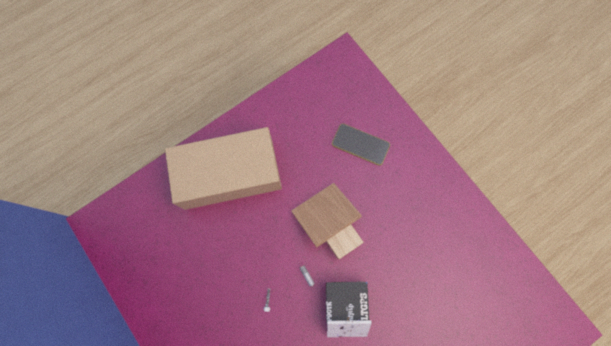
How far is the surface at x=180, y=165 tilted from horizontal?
0 degrees
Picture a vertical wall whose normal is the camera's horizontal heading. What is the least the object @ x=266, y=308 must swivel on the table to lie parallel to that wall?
84 degrees
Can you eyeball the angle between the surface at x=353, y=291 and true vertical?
90 degrees
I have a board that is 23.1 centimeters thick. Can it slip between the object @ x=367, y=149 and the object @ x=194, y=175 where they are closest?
nope
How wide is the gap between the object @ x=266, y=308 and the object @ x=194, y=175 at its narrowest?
23.3 centimeters
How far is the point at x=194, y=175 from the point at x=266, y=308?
35.7 centimeters
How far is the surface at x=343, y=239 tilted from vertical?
90 degrees
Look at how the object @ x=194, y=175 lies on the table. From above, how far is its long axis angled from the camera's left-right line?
12 degrees
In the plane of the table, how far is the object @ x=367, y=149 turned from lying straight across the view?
24 degrees
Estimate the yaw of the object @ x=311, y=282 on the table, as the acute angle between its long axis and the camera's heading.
26 degrees
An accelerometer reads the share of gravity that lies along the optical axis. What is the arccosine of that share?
14 degrees
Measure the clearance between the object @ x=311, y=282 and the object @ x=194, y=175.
19.8 centimeters
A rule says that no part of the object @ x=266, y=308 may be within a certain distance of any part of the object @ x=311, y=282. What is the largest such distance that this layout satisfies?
8.3 centimeters
